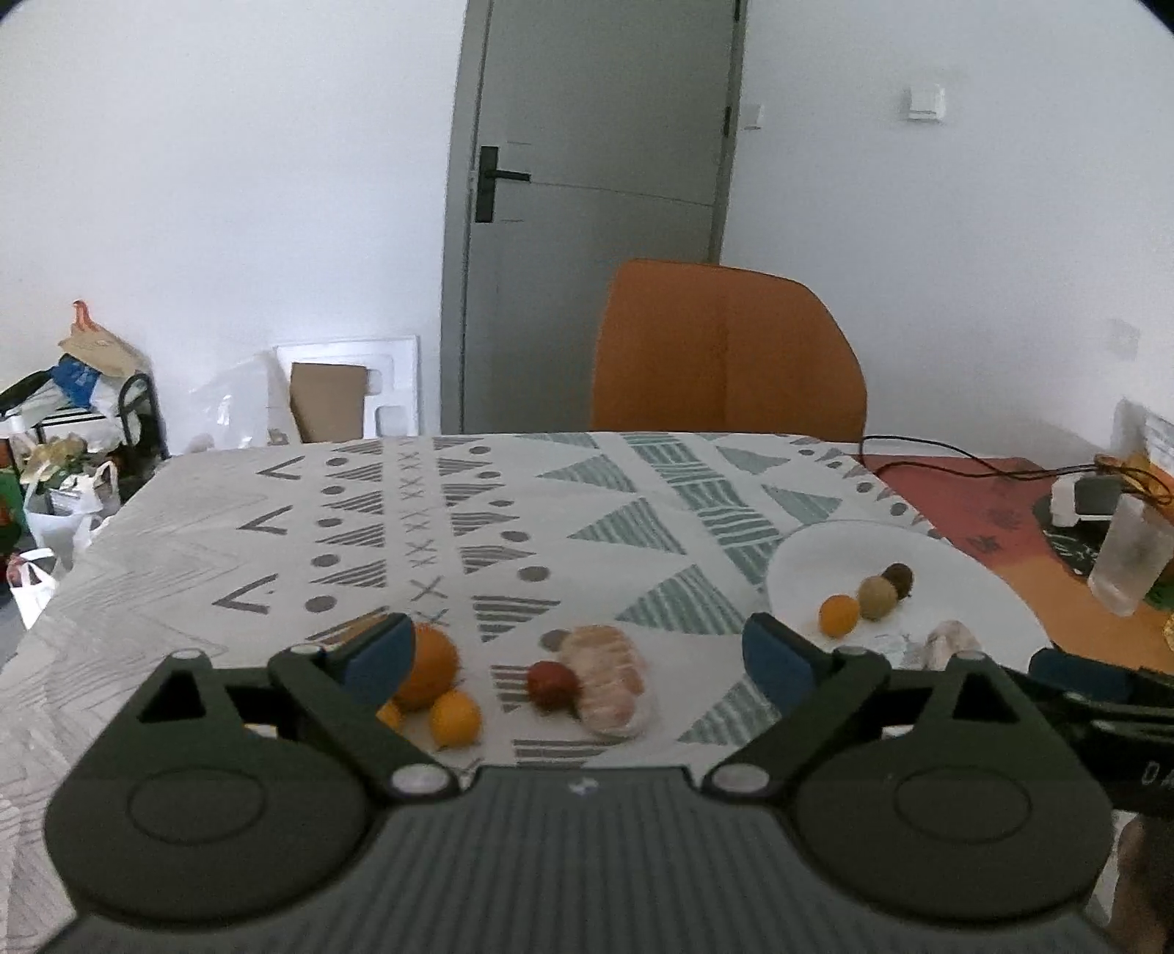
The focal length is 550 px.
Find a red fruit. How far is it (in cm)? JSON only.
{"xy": [553, 684], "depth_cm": 23.8}
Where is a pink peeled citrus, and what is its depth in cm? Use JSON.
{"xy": [608, 678], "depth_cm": 24.7}
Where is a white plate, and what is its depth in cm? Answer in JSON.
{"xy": [976, 586], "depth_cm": 30.3}
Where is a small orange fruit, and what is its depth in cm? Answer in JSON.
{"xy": [839, 614], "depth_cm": 28.3}
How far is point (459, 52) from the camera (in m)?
1.16
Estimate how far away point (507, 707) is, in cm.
24.3
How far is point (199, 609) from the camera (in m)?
0.26
